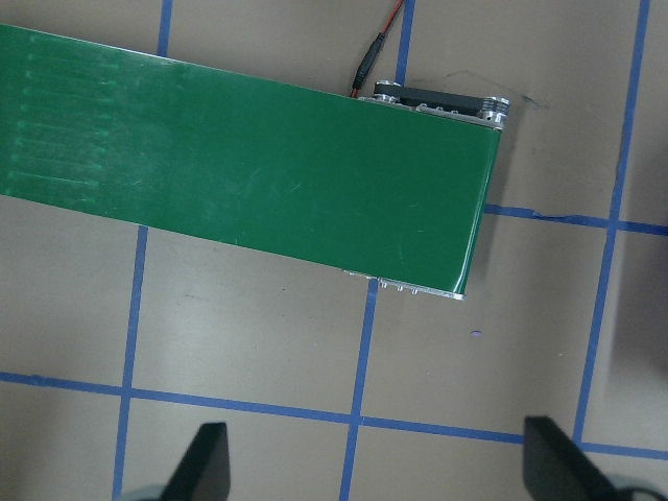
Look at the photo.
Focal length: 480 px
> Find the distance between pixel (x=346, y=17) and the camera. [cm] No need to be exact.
It's about 49 cm away.
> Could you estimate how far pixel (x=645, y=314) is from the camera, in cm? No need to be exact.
Pixel (x=645, y=314) sits about 51 cm away.
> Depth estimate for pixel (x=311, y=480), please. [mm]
It's 520 mm away.
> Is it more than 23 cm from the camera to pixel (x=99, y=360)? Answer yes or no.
yes
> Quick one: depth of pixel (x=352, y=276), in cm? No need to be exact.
Roughly 50 cm.
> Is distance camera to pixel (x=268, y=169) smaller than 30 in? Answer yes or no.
yes
